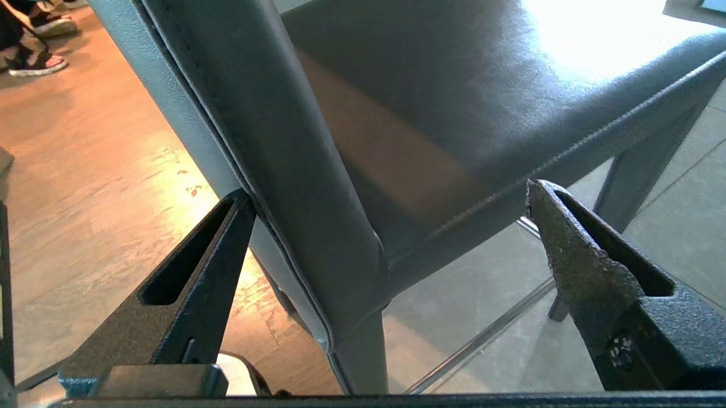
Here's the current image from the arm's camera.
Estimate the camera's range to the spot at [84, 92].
About 63.4 inches.
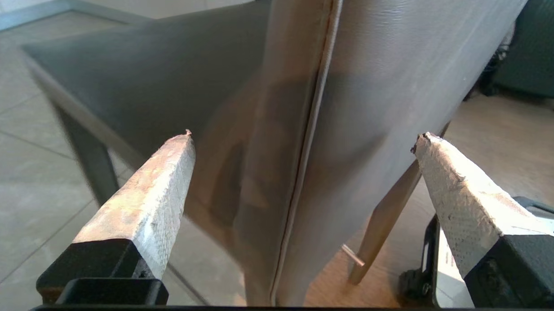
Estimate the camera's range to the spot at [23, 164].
About 37.1 inches.
